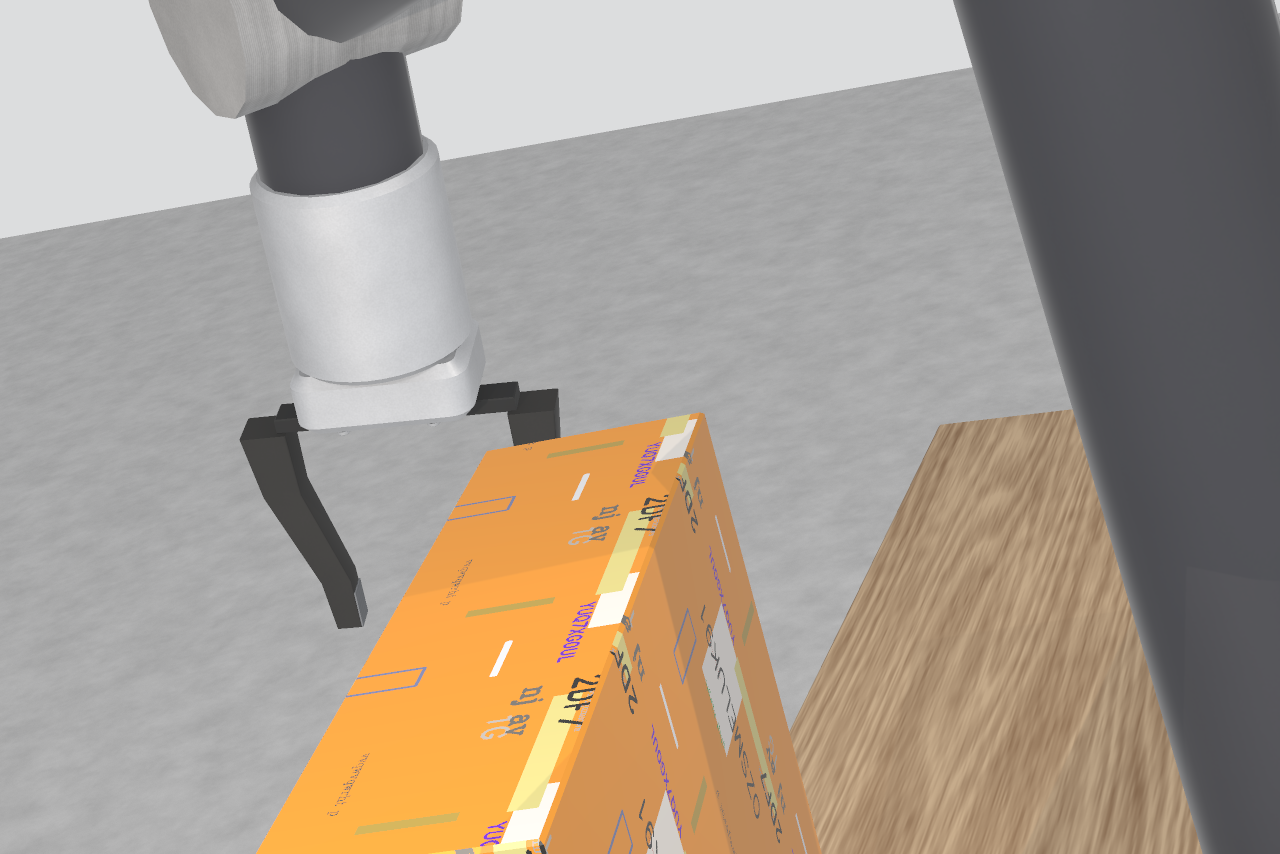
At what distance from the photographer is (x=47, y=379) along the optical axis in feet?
15.294

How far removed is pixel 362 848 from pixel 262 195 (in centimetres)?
46.8

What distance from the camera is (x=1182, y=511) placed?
46.2 centimetres

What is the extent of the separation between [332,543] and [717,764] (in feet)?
1.452

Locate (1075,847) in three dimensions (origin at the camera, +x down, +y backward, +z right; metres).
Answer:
(0.153, -0.855, 0.159)

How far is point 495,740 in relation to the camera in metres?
0.408

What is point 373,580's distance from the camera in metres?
3.231

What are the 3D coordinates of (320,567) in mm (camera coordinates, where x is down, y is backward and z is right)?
(55, -914, -125)

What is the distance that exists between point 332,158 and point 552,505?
32.7 centimetres

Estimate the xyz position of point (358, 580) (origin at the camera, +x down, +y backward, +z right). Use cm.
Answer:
(6.1, -92.7, -11.1)

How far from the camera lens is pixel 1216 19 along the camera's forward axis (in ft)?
1.431

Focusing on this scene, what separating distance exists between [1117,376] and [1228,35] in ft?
0.226

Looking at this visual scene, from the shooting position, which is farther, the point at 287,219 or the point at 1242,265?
the point at 287,219

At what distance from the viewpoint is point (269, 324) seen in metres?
4.616

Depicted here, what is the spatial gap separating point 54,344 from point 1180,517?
4645 mm

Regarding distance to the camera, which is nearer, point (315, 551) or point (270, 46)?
point (270, 46)

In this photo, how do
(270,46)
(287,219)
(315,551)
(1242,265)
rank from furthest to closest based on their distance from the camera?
(315,551) → (287,219) → (270,46) → (1242,265)

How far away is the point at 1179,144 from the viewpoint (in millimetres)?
439

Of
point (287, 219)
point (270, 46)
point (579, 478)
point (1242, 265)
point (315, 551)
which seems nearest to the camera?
point (1242, 265)

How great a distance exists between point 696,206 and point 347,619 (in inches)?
146.82

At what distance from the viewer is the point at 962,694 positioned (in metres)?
0.984

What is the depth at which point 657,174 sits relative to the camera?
4930 millimetres

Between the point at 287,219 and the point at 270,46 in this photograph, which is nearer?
the point at 270,46
